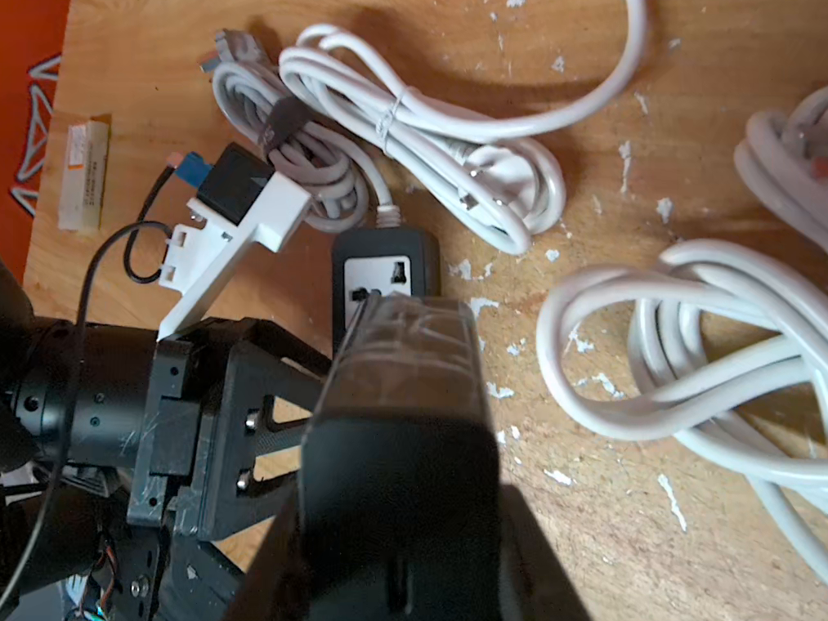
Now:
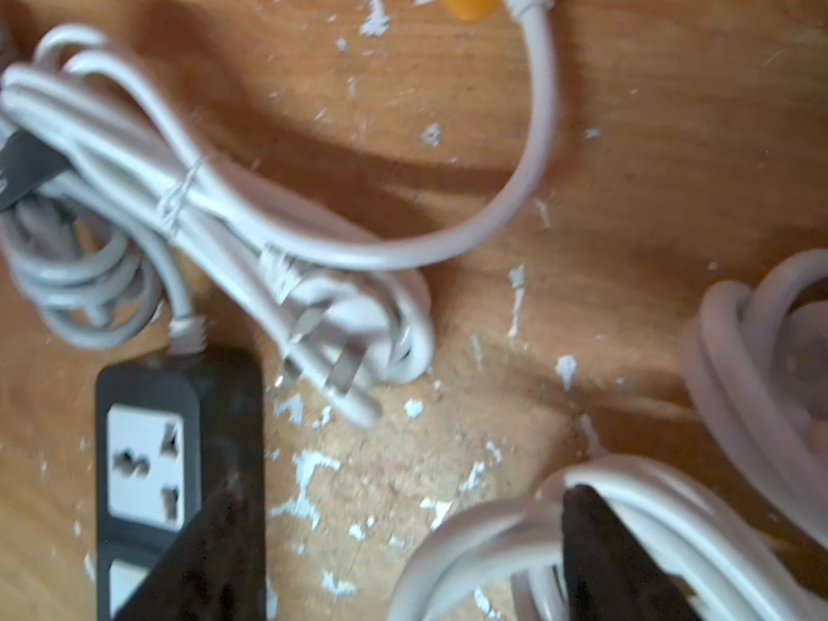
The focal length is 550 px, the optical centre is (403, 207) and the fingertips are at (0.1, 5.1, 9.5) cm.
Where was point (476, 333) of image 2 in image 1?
[596, 194]
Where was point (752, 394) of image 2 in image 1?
[779, 160]
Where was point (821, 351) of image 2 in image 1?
out of view
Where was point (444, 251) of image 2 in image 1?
[569, 119]
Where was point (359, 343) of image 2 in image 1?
[513, 189]
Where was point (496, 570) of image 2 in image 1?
[611, 295]
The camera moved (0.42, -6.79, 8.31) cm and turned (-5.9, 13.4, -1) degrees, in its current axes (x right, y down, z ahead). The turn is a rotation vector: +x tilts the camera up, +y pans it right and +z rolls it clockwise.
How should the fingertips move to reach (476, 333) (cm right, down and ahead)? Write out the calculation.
Same point in image 1: (596, 194)
Lens distortion: small
Corrected for the turn = (596, 194) rotated by (5.9, -13.4, 1) degrees = (462, 141)
Parallax in y = 141 - 333 = -192 px
Pixels from centre = 141 - 207 = -66 px
Depth = (focal length · move down - pixels from centre · move ahead) / parallax = (550 · (-6.79) - (-66) · 8.31) / (-192) = (-3734.5 - (-548.46)) / (-192) = -3186.04 / (-192) = 16.6 cm
Right of the camera ≈ 2.2 cm
Down from the camera ≈ 3.6 cm
From the fingertips = (right, down, depth) - fingertips = (2.2, 3.6, 16.6) - (0.1, 5.1, 9.5) = (2.1, -1.5, 7.1) cm
Between the fingers? no
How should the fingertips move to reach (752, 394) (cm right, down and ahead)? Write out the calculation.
Same point in image 1: (779, 160)
Lens distortion: small
Corrected for the turn = (779, 160) rotated by (5.9, -13.4, 1) degrees = (618, 116)
Parallax in y = 116 - 394 = -278 px
Pixels from centre = 116 - 207 = -91 px
Depth = (focal length · move down - pixels from centre · move ahead) / parallax = (550 · (-6.79) - (-91) · 8.31) / (-278) = (-3734.5 - (-756.21)) / (-278) = -2978.29 / (-278) = 10.7 cm
Right of the camera ≈ 6.8 cm
Down from the camera ≈ 3.4 cm
From the fingertips = (right, down, depth) - fingertips = (6.8, 3.4, 10.7) - (0.1, 5.1, 9.5) = (6.7, -1.7, 1.2) cm
Between the fingers? no
